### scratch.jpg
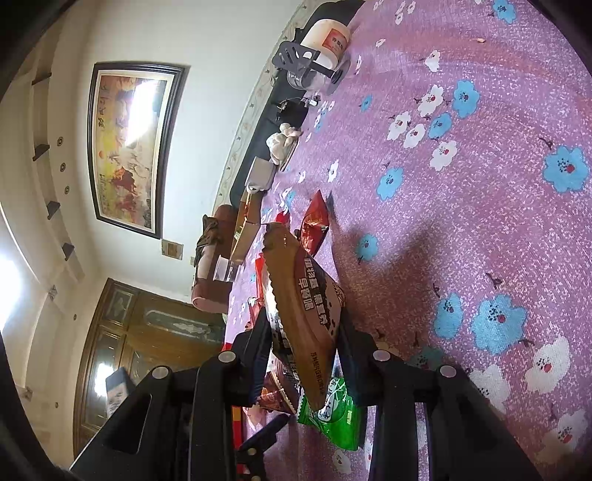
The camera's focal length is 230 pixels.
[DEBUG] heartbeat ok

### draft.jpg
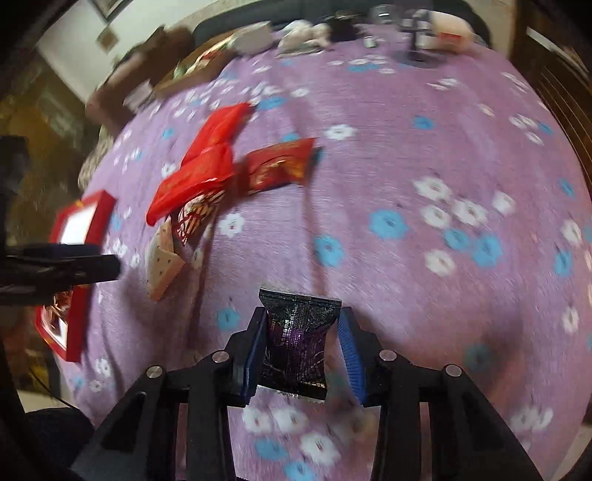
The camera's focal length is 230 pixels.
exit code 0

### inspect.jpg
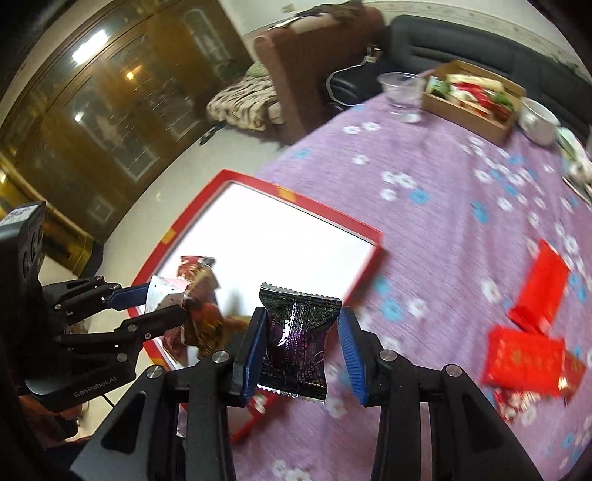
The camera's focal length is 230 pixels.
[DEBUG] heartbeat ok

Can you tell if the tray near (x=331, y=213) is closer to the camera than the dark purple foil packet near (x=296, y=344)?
no
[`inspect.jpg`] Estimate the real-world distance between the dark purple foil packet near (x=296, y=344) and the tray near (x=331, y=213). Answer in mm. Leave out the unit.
165
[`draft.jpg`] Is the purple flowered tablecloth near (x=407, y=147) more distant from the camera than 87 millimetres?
yes
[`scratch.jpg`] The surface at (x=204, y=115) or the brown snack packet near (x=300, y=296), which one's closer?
brown snack packet near (x=300, y=296)
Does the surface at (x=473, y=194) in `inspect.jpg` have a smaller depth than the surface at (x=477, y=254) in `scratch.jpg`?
no
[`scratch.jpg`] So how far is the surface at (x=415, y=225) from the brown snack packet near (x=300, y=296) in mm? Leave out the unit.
72
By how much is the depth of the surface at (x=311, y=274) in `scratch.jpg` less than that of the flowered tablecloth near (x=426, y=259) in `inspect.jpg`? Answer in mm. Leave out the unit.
123
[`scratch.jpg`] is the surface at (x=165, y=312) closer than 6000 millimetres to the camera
yes
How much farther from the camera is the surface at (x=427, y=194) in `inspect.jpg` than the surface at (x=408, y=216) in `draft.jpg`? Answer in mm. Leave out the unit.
86
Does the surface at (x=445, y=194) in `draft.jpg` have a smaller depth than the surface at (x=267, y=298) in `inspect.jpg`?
no
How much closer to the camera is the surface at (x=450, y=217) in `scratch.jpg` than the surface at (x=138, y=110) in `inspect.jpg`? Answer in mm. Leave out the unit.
1710
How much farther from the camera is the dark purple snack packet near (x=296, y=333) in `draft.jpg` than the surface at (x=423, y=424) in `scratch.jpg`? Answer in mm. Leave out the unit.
53
